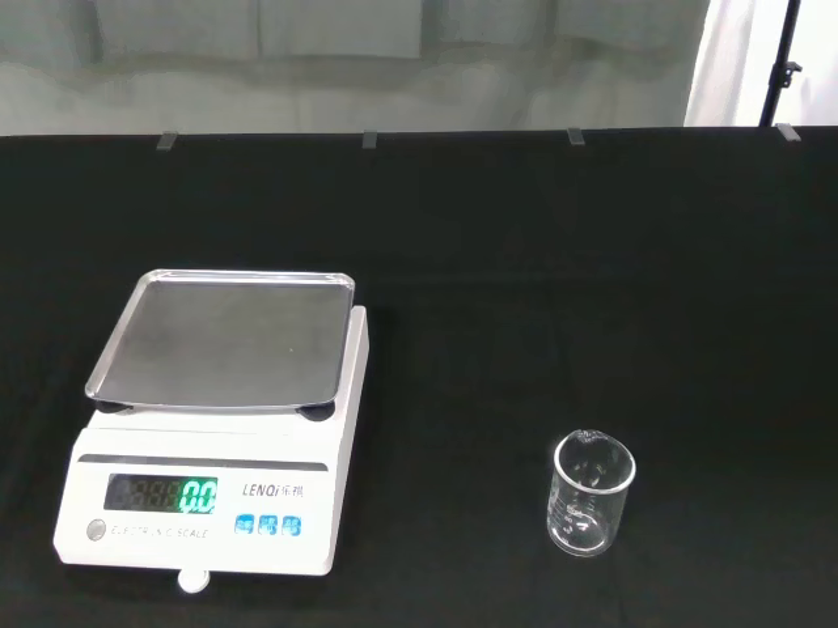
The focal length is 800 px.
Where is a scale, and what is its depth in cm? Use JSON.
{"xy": [223, 418], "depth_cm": 57.8}
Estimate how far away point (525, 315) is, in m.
0.77
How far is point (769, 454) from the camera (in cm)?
64.1
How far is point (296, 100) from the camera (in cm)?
112.6
